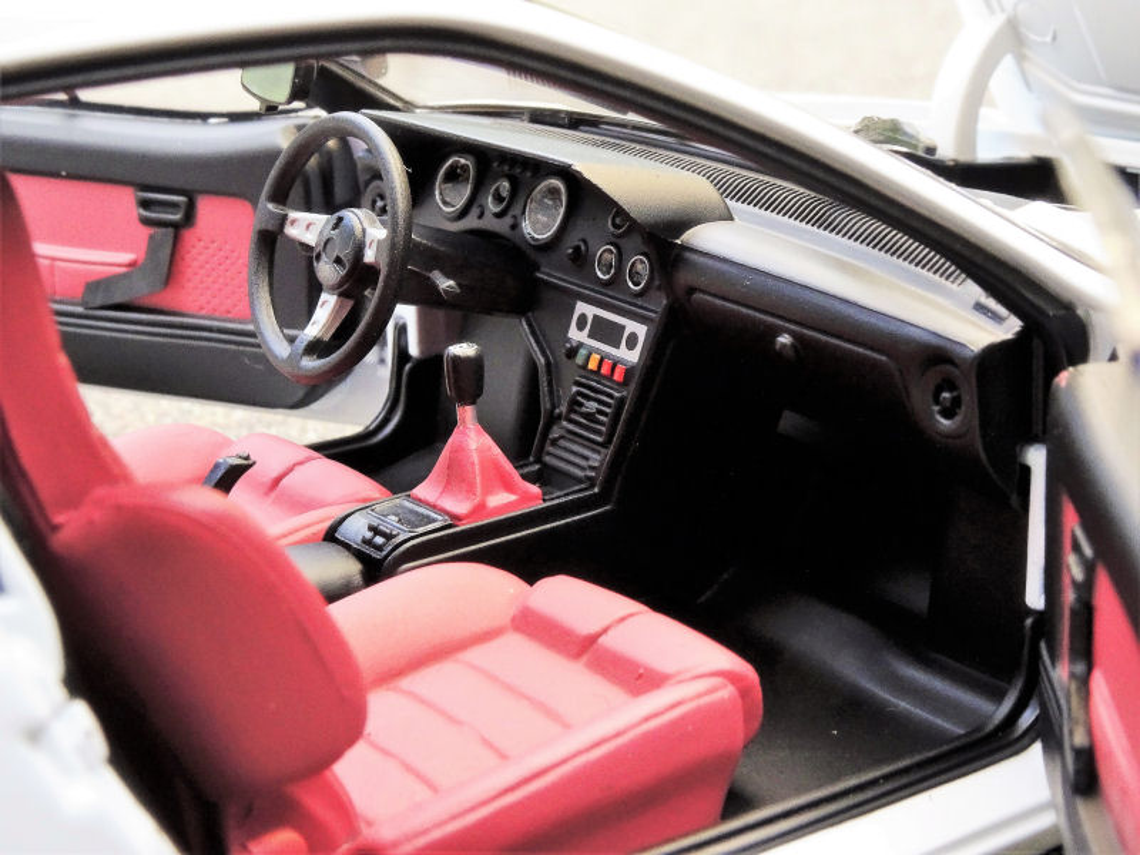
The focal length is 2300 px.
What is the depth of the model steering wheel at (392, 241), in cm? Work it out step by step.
Edges: (356, 112), (301, 384)
Real span ~ 2.0 cm
Apparent span = sqrt((356 - 301)**2 + (384 - 112)**2) = 278 px
Depth = focal length * real span / apparent span = 2300 * 2.0 / 278 = 16.5 cm
